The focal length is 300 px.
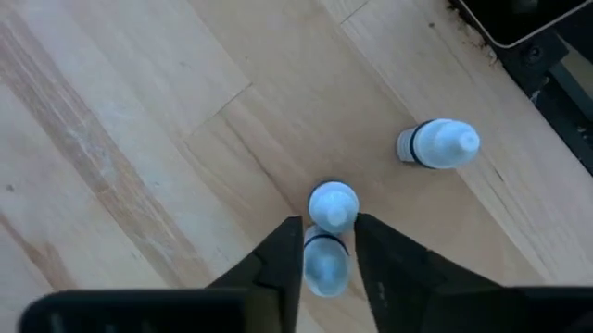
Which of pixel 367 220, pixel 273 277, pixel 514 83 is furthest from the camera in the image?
pixel 514 83

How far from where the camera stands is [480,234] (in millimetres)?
134

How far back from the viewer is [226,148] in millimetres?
140

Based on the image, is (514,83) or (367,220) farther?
(514,83)

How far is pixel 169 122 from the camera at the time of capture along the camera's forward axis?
0.141 meters

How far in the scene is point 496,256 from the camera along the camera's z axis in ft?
0.440

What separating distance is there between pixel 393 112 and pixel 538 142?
0.065 m

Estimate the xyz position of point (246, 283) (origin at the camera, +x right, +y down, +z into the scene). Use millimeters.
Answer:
(-11, 23, 60)

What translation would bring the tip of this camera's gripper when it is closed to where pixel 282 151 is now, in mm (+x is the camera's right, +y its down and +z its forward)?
(-18, -28, 29)

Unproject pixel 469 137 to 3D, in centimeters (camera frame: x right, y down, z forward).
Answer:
(5.0, -1.0, 8.7)

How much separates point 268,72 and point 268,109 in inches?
0.67

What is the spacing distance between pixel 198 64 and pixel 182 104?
20mm

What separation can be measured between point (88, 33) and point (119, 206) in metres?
0.084

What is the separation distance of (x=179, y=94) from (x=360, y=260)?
0.356ft

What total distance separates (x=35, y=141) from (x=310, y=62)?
139 millimetres

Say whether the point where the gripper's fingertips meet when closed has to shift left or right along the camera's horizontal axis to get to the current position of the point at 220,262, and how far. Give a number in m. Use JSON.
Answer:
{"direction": "left", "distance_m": 0.047}

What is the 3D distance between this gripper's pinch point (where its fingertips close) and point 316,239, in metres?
0.009

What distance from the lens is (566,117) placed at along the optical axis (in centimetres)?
13.1

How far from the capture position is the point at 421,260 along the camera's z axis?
69 mm

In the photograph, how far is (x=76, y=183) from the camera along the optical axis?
14.5cm

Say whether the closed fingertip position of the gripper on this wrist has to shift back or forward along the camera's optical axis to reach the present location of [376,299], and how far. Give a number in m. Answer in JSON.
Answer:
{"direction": "back", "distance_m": 0.025}

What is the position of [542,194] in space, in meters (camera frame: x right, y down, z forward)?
(0.108, 0.011, 0.132)

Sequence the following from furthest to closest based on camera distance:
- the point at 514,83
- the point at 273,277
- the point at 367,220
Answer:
the point at 514,83 > the point at 367,220 > the point at 273,277

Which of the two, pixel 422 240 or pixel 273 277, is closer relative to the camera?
pixel 273 277

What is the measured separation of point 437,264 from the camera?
0.221 ft

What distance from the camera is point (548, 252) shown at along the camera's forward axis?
13.3 centimetres

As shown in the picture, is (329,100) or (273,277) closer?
(273,277)
